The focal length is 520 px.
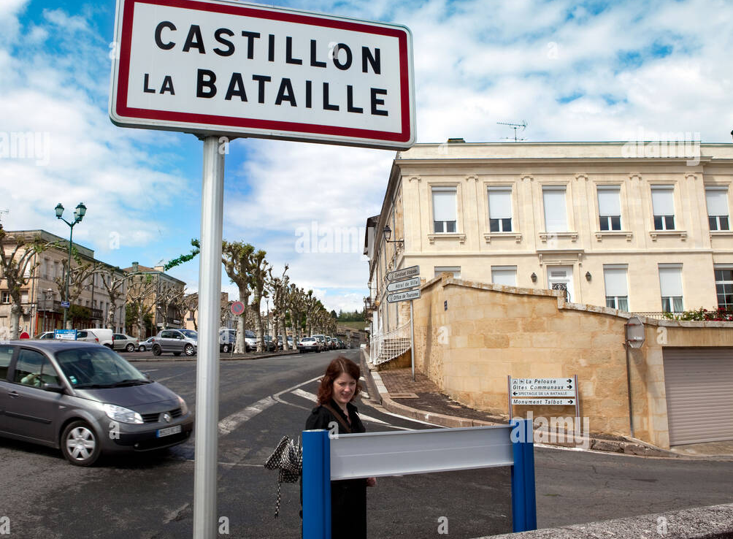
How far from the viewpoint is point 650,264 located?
83.8ft

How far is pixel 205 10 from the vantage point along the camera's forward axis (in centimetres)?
191

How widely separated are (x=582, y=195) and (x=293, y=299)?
1562 inches

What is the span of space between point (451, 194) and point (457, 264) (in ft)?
11.5

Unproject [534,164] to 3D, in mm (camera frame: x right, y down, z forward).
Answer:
(8090, -5064, 25821)

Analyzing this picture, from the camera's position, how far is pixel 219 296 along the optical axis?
1.76 metres

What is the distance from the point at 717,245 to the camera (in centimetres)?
2656

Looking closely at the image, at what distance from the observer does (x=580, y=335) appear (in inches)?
444

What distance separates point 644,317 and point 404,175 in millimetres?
15529

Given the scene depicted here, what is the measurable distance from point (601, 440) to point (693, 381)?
2.83 metres

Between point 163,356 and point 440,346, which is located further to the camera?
point 163,356

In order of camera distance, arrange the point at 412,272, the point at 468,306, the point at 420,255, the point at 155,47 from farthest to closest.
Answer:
the point at 420,255 > the point at 412,272 > the point at 468,306 > the point at 155,47

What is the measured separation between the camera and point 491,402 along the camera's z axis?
11893mm

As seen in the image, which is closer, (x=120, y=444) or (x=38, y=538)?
(x=38, y=538)

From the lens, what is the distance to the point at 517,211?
25601 millimetres

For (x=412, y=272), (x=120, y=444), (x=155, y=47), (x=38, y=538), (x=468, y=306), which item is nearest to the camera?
(x=155, y=47)

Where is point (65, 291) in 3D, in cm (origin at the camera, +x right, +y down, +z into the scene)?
(-1982, 146, 3309)

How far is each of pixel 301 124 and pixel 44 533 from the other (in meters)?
4.32

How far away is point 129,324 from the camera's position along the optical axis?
71275 millimetres

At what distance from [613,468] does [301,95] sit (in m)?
8.40

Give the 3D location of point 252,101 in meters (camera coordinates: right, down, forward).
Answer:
(-0.41, -0.61, 1.88)

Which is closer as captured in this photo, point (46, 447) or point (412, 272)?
point (46, 447)

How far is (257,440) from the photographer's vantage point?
323 inches
